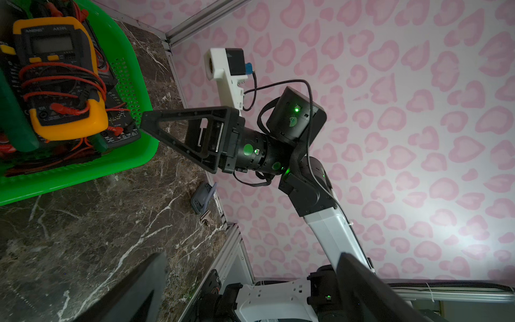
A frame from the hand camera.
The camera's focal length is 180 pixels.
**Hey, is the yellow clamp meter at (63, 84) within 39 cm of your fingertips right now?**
yep

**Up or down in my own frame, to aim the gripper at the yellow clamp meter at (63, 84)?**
To aim directly at the yellow clamp meter at (63, 84), the end effector must shift, in its own frame, up.

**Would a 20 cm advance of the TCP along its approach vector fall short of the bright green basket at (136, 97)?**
yep

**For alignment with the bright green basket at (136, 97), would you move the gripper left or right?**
Left, I think.

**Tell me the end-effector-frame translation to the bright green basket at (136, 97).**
Move the gripper 22.7 cm left, 3.1 cm up and 31.1 cm forward.

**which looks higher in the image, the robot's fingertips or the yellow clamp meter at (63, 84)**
In the image, the yellow clamp meter at (63, 84) appears higher than the robot's fingertips.

